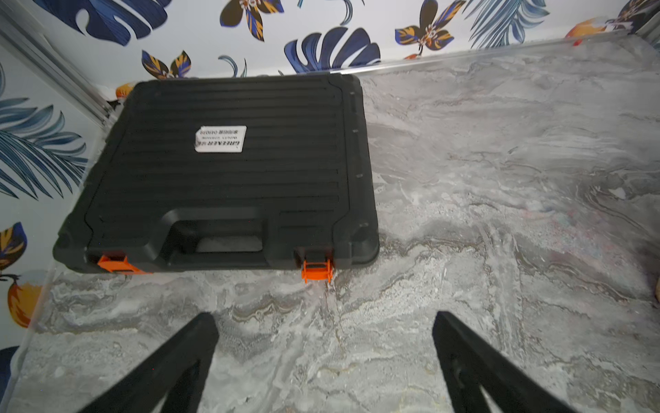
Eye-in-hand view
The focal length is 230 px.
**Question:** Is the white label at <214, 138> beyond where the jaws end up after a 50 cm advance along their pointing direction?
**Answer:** no

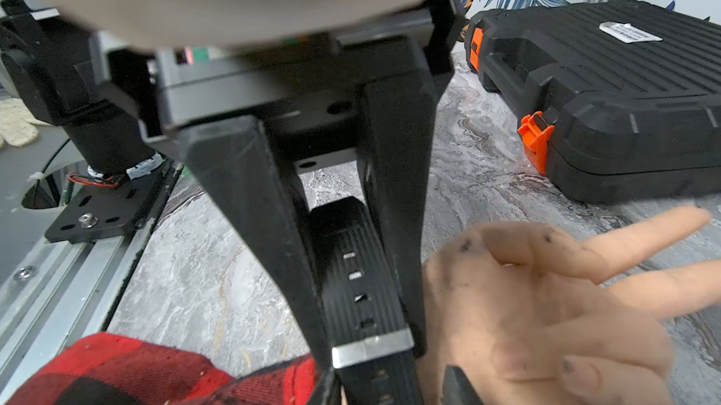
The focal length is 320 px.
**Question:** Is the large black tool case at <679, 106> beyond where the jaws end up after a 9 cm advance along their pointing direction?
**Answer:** yes

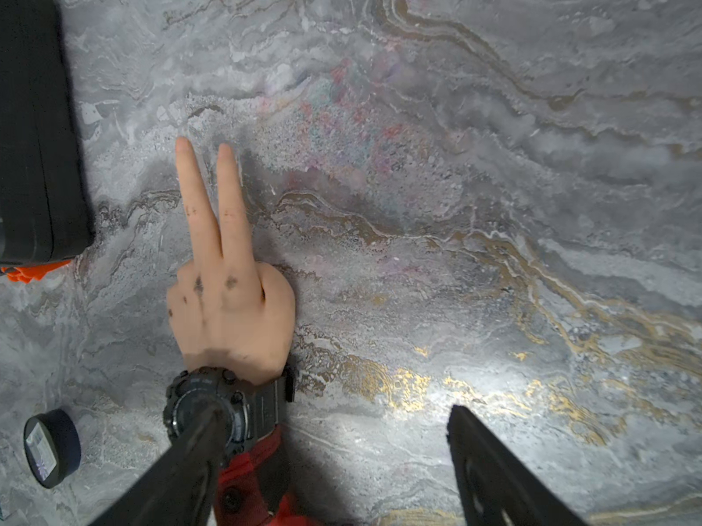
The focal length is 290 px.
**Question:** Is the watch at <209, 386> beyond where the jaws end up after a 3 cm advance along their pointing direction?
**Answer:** yes

